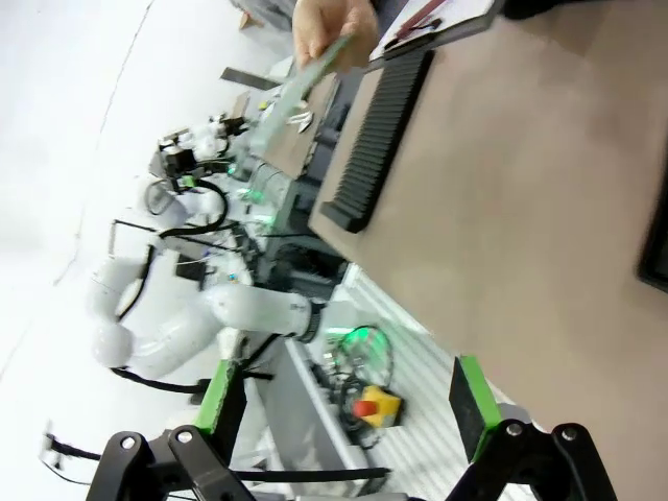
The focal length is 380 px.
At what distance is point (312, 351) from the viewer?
1.015 m

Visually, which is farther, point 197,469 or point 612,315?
point 612,315

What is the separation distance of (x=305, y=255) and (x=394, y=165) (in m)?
1.899

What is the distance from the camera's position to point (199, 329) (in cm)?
84.1

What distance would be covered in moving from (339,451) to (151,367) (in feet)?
1.669

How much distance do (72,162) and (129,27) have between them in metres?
1.864

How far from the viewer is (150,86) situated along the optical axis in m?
3.906

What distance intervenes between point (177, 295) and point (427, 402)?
462.5 centimetres

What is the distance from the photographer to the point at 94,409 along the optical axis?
2566 millimetres

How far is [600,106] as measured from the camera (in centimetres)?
36.6

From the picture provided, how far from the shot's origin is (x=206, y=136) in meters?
1.899

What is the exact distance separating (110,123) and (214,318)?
4364 millimetres

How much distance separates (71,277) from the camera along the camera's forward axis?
3.986 metres

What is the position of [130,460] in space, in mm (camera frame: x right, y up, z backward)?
(-55, -55, -81)

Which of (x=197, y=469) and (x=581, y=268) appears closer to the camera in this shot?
(x=197, y=469)

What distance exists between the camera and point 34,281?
11.416 feet

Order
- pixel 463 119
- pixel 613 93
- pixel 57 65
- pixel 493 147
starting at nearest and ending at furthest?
1. pixel 613 93
2. pixel 493 147
3. pixel 463 119
4. pixel 57 65

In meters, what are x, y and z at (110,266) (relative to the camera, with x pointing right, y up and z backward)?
(-0.546, -0.021, -0.801)

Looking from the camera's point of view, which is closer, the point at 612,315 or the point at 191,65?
the point at 612,315

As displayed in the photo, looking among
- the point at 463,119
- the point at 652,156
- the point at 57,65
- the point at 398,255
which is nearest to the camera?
the point at 652,156

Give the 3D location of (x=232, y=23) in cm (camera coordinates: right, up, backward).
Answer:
(-127.1, 290.7, -390.5)

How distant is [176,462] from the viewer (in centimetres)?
8.9

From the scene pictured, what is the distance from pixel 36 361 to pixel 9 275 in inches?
61.14
